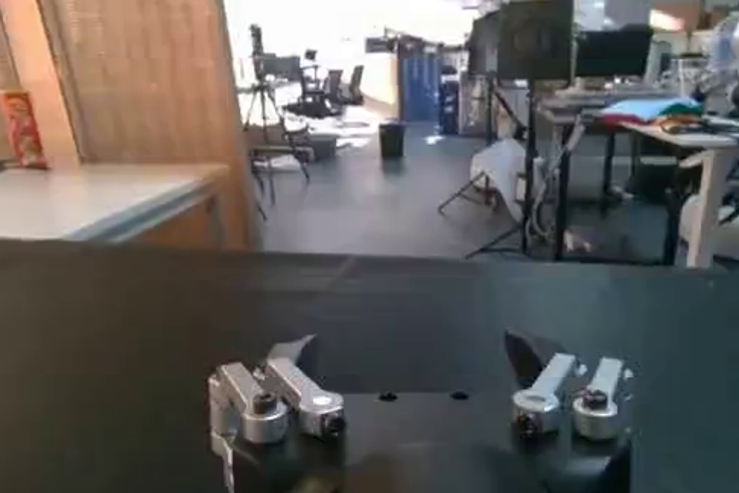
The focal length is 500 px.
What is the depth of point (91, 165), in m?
1.40
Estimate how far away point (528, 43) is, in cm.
216.2
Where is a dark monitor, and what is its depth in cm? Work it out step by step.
Location: (615, 50)
Opposite edges: (615, 31), (615, 76)
Apparent size = 76 - 31 = 45 px
Real size ~ 36.2 cm
Depth = focal length * real size / apparent size = 500 * 36.2 / 45 = 402.2 cm
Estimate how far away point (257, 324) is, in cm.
50.4
